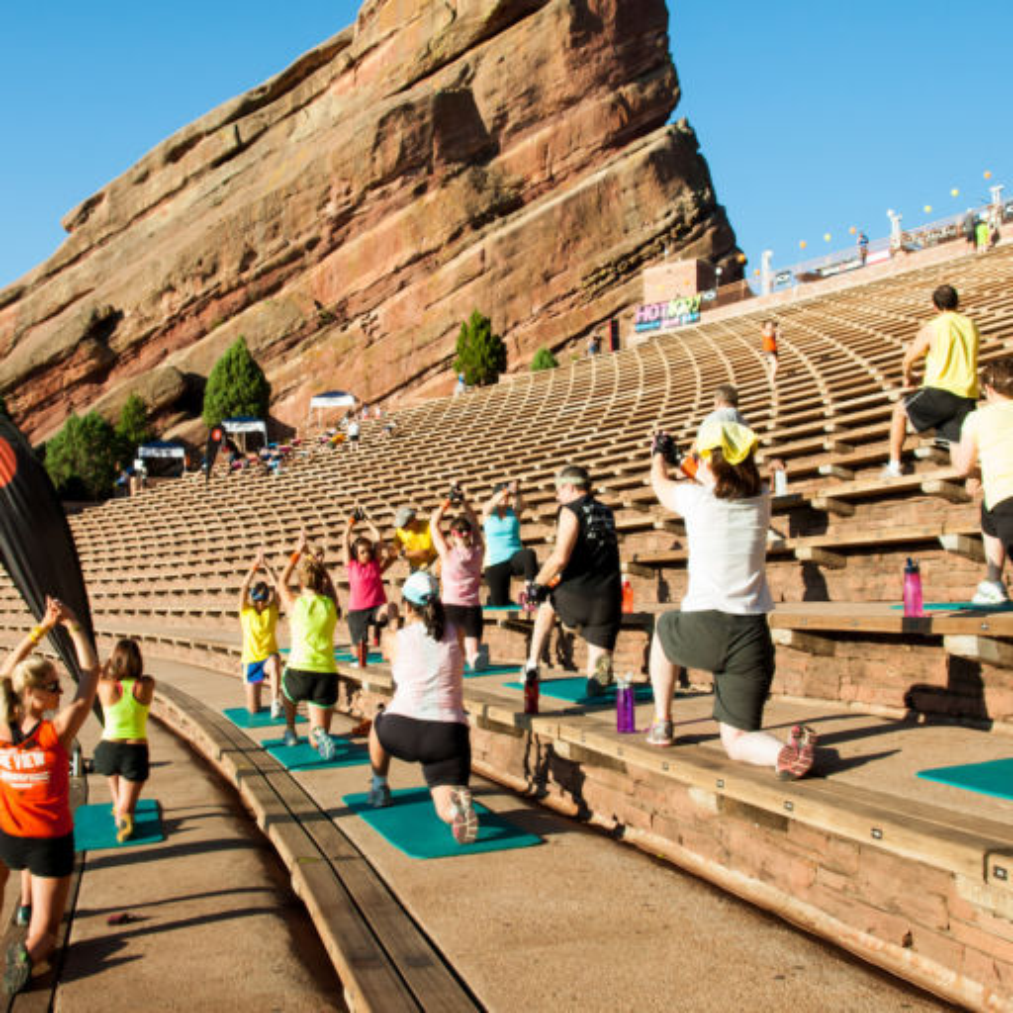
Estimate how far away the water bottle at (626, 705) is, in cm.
499.2
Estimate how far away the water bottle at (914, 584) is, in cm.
531.4
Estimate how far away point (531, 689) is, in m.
5.752
